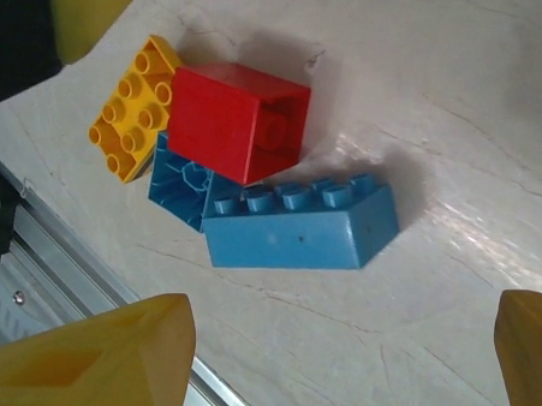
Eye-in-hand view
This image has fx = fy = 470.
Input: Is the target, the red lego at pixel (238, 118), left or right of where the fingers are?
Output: left
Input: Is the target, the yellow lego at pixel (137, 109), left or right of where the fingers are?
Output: left
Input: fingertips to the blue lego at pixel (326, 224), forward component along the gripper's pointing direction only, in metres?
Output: 0.052 m
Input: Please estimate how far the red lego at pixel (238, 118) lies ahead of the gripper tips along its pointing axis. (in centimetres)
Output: 7.5 cm
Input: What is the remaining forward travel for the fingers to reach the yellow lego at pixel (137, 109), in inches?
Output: 4.5 in
